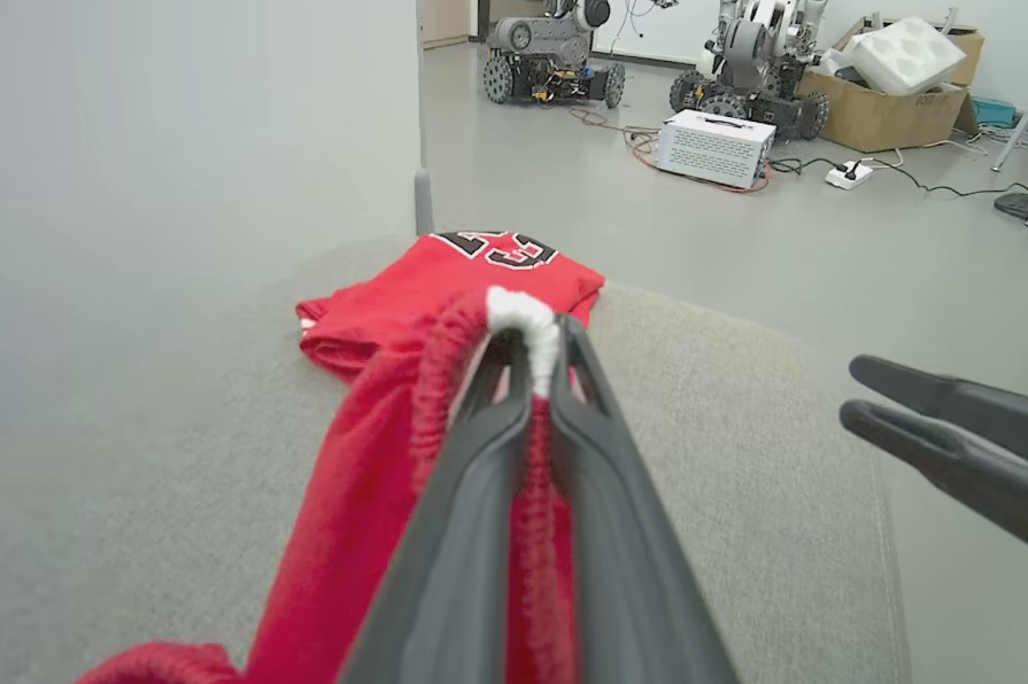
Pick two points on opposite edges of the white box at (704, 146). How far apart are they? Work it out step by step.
Real span ≈ 32.6 cm
Edge pixels: (659, 137), (764, 158)
Span in the image = sqrt((764 - 659)^2 + (158 - 137)^2) = 107 px
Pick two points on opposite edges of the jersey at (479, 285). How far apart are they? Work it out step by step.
Real span ≈ 23.0 cm
Edge pixels: (304, 328), (576, 262)
Span in the image = sqrt((576 - 304)^2 + (328 - 262)^2) = 280 px
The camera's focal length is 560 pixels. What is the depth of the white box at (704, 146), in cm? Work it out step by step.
Depth = focal length * real span / span in the image = 560 * 32.6 / 107 = 170.6 cm
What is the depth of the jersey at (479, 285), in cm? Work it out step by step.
Depth = focal length * real span / span in the image = 560 * 23.0 / 280 = 46.0 cm
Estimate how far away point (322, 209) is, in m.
0.899
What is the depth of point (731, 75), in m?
2.014
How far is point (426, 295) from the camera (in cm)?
41.0
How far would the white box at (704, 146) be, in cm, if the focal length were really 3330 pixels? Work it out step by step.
Depth = focal length * real span / span in the image = 3330 * 32.6 / 107 = 1014.6 cm
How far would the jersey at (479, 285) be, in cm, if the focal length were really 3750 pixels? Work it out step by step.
Depth = focal length * real span / span in the image = 3750 * 23.0 / 280 = 308.0 cm
